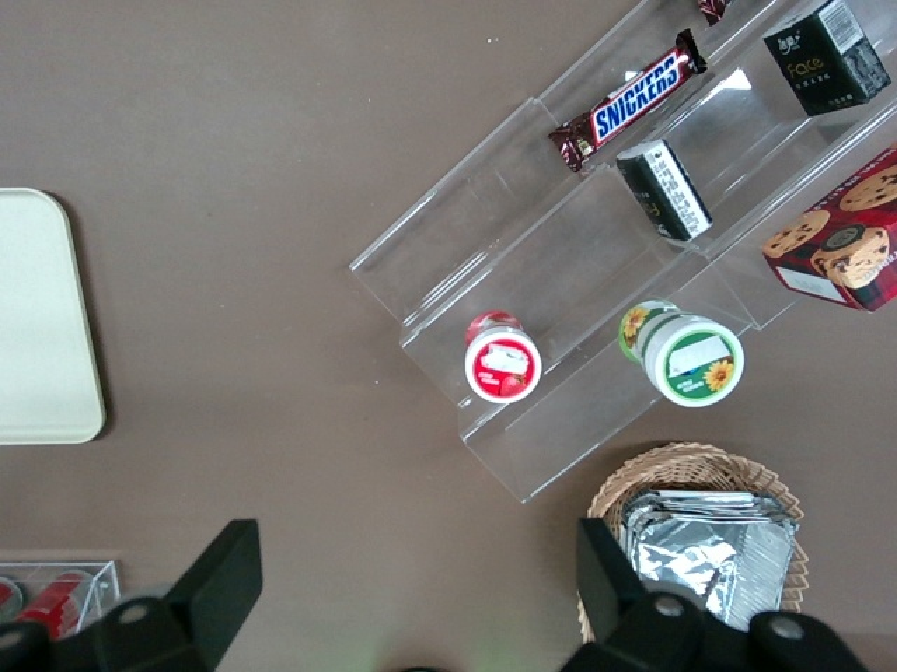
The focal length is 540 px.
Q1. Suppose someone nudged the green gum seen at (x=687, y=357) closer to the gripper. In the camera's view, would it shift right or left?
A1. left

Q2. If this photo were printed on thin paper and viewed from the back against a light, which side would the green gum seen at (x=687, y=357) be on, left or right?
A2. left

Q3. Taking the gripper as zero, is the red gum seen at (x=503, y=361)'s sideways error toward the camera's right or left?
A3. right

